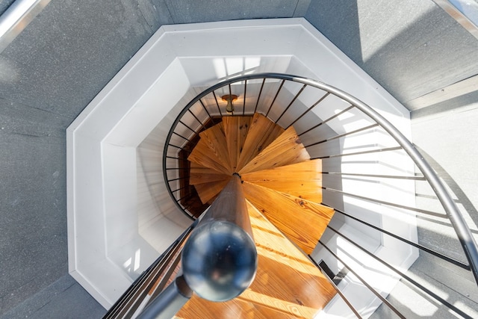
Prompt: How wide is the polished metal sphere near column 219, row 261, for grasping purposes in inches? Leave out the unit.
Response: 4.1

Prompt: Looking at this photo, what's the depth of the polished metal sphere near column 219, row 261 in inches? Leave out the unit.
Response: 13.9

